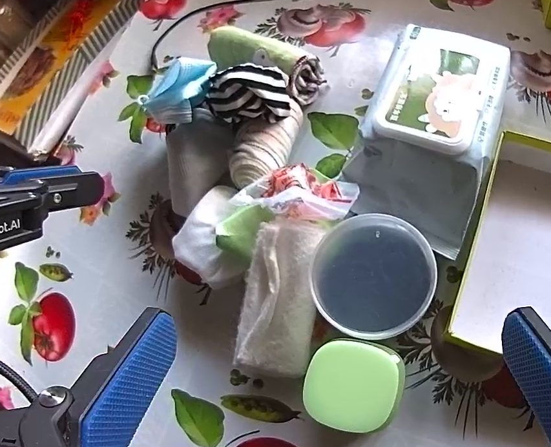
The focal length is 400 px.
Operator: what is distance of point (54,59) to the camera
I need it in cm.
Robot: 53.5 centimeters
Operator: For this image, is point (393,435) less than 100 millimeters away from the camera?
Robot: No
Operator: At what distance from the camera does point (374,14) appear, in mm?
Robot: 368 millimeters
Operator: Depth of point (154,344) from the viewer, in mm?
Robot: 108 millimeters
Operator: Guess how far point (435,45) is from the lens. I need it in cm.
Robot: 25.2 centimeters
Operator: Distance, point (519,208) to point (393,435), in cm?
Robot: 18.1 centimeters
